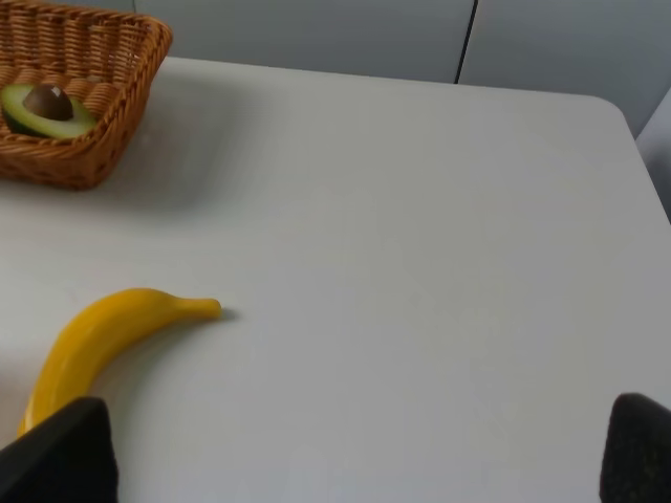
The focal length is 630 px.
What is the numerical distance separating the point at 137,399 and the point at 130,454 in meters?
0.036

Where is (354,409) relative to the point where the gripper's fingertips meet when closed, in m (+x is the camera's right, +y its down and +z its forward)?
(0.009, 0.068, 0.287)

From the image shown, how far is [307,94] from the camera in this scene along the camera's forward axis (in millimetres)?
630

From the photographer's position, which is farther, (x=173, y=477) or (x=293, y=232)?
(x=293, y=232)

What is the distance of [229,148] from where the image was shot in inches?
22.28

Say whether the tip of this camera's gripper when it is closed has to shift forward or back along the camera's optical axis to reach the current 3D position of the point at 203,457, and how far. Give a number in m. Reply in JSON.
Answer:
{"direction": "forward", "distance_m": 0.258}

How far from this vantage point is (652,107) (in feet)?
2.446

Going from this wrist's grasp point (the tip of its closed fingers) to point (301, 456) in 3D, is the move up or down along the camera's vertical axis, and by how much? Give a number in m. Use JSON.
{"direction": "down", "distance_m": 0.091}

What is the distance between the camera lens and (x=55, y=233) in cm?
48.3

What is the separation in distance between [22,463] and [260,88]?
0.573m

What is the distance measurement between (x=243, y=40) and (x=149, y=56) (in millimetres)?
204

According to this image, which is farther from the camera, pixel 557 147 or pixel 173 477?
pixel 557 147

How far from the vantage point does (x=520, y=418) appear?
0.413 meters

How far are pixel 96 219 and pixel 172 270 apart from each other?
0.081 meters

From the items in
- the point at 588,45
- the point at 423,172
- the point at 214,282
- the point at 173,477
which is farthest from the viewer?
the point at 588,45

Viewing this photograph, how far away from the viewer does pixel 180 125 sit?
0.581 meters

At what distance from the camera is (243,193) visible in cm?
53.0

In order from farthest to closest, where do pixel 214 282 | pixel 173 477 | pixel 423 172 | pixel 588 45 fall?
pixel 588 45 > pixel 423 172 > pixel 214 282 > pixel 173 477

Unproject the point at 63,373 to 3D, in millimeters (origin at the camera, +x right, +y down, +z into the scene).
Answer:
(-153, 67, 362)

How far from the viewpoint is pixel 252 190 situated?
1.748ft

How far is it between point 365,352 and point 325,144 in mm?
226

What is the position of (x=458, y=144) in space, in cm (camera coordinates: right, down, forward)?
(11.8, -10.5, 59.9)

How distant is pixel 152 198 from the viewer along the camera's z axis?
0.517 meters

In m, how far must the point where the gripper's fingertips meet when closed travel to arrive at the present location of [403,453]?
0.288

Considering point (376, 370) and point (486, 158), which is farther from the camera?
point (486, 158)

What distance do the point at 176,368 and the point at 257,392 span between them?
5.6 cm

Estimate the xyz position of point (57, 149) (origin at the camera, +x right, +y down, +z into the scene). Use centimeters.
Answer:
(-19.9, -7.6, 45.8)
